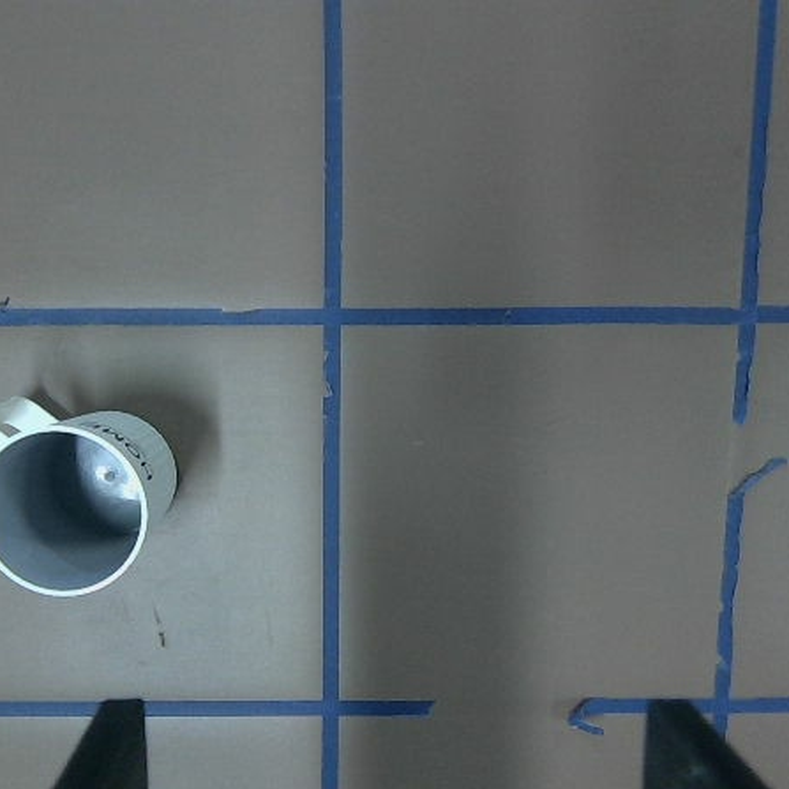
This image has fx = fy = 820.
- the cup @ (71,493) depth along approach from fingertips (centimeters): 32
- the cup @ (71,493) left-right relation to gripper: left
